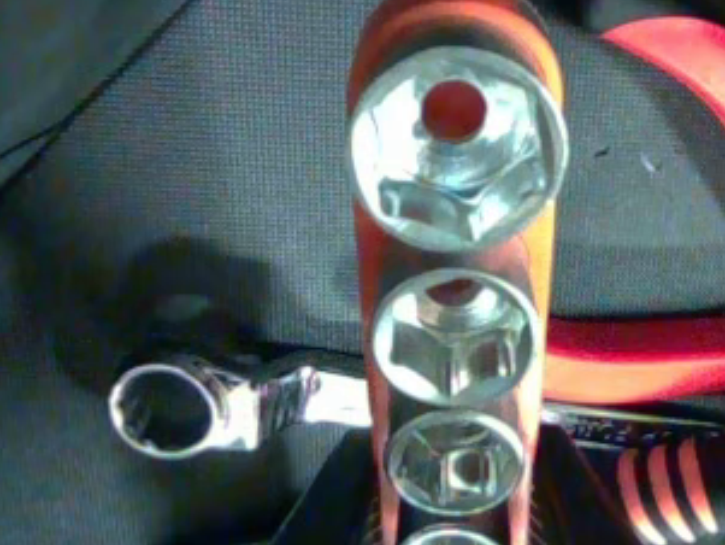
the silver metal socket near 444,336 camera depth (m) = 0.071
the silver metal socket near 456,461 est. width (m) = 0.013
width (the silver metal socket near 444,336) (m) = 0.016
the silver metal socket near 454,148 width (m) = 0.018
